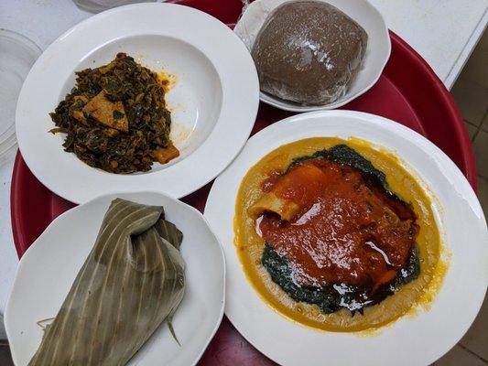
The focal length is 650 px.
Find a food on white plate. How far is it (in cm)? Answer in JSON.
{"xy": [337, 234], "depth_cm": 53.5}
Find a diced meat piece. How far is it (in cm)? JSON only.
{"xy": [107, 112], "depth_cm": 55.0}
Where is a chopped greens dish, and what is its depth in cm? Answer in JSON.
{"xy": [116, 118], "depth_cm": 55.0}
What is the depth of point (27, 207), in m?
0.56
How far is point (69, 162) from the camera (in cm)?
54.9
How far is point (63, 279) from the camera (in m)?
0.52
